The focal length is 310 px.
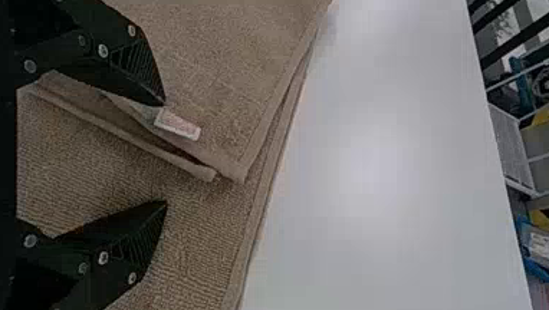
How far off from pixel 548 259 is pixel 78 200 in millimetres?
2040

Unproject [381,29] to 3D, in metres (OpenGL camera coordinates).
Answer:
(0.134, 0.158, -0.387)

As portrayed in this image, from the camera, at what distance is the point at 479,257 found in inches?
11.56

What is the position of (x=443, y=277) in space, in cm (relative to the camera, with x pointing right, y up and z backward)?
(14.6, -10.6, -26.7)

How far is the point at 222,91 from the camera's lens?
0.732 ft

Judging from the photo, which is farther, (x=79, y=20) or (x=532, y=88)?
(x=532, y=88)

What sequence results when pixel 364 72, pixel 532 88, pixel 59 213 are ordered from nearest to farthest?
1. pixel 59 213
2. pixel 364 72
3. pixel 532 88

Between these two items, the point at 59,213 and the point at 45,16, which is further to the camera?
the point at 59,213

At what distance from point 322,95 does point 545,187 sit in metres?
2.113

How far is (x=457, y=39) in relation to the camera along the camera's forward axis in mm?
461

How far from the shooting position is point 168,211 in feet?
0.624

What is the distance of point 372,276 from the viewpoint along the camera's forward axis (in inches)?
9.43

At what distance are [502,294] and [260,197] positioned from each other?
0.251 m

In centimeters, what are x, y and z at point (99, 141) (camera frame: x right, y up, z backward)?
(-10.7, 0.8, -19.0)

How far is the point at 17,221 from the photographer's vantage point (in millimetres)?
104

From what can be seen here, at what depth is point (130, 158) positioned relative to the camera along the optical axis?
19.1 centimetres

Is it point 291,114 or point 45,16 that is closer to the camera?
point 45,16

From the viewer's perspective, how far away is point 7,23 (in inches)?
4.13

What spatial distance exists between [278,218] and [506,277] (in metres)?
0.244

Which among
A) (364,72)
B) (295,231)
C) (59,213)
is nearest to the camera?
(59,213)

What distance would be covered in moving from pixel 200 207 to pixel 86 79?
9.7cm

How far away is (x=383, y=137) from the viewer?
30.7 cm

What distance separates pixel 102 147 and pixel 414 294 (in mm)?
254
